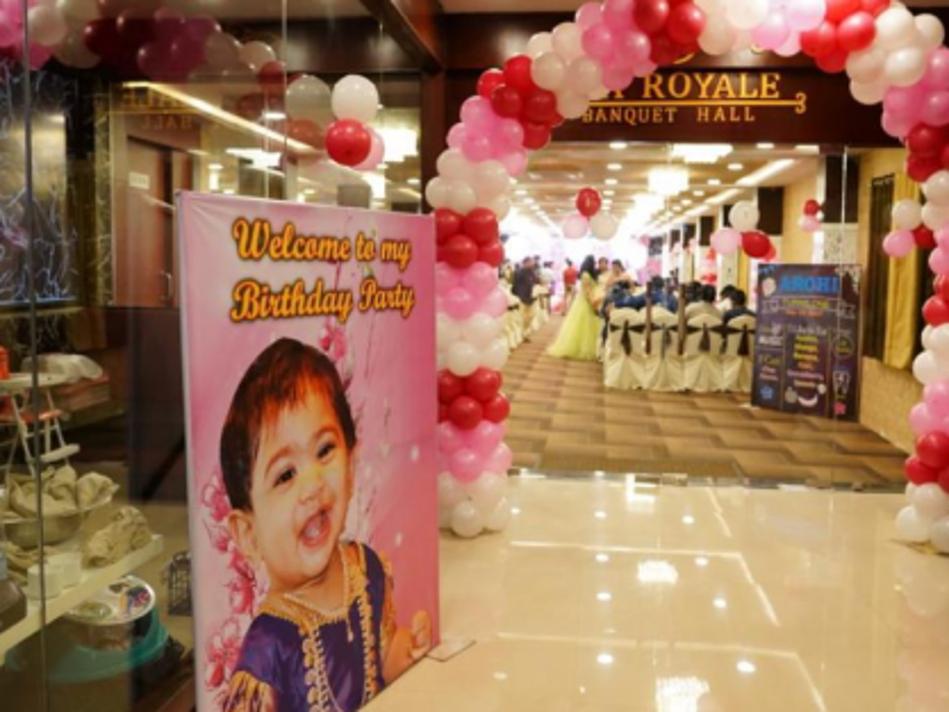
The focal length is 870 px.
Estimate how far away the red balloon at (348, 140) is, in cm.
411.3
